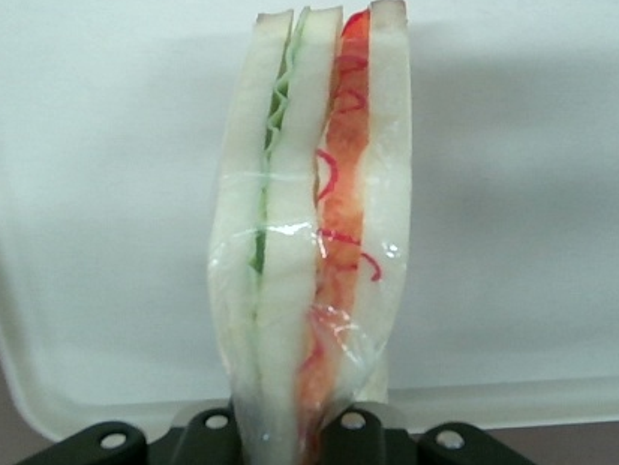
### Which has the lower depth value, the surface at (162, 92) or the sandwich at (310, 227)?
The sandwich at (310, 227)

### Measure the straight-line distance from the surface at (486, 395) to the surface at (101, 285). (in cm) No need to be exact.
19 cm

### Estimate, in the real 3D scene, the distance from the sandwich at (310, 227) to the surface at (162, 92). (in cm) No need to be exact.
13 cm

